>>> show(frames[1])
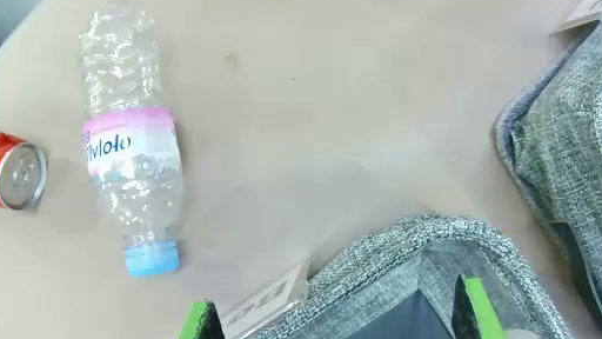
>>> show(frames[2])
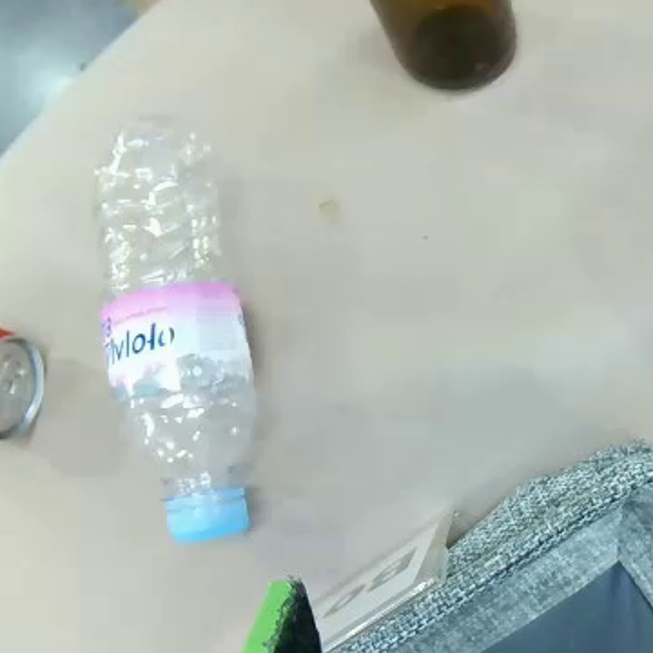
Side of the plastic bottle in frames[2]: left.
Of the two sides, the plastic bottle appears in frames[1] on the left.
